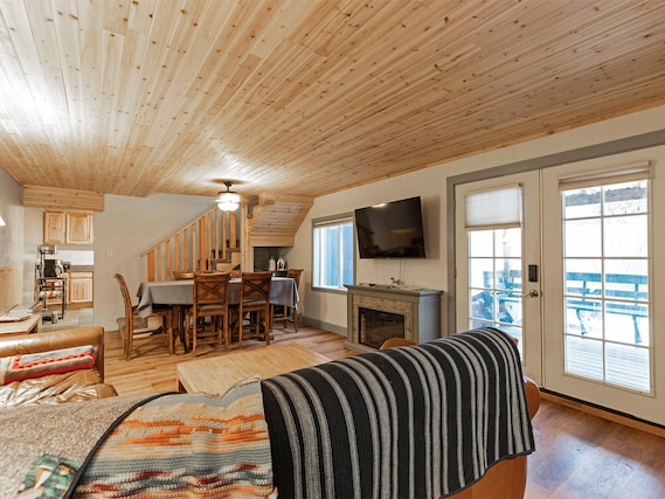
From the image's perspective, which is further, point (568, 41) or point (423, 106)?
point (423, 106)

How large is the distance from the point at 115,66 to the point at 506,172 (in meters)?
3.02

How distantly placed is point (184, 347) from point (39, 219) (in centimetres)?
473

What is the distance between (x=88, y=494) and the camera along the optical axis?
0.52 meters

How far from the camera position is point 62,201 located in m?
5.20

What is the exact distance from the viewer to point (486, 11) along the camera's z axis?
1.44 m

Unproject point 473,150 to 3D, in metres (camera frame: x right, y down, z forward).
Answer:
(1.39, -0.97, 3.35)

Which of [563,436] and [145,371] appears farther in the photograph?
[145,371]

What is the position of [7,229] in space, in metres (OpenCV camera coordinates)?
(-3.73, -0.23, 4.15)

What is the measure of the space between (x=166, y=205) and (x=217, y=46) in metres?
4.91

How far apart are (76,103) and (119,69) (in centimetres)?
69

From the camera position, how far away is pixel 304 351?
2.69 metres

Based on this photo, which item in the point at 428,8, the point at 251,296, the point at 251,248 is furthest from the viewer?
the point at 251,248

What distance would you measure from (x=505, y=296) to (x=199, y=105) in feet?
9.73

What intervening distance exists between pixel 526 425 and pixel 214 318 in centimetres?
439

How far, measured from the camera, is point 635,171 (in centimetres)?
233

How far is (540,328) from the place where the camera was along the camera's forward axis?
2872 mm

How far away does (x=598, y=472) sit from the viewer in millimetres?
1870

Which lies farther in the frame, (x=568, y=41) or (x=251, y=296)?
(x=251, y=296)

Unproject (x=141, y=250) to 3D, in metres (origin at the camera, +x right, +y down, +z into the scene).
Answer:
(-3.13, 0.02, 5.85)

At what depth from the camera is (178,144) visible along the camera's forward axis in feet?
10.5

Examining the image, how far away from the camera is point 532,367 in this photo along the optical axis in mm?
2932

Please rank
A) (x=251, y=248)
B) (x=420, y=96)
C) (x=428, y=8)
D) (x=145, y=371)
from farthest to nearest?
(x=251, y=248)
(x=145, y=371)
(x=420, y=96)
(x=428, y=8)
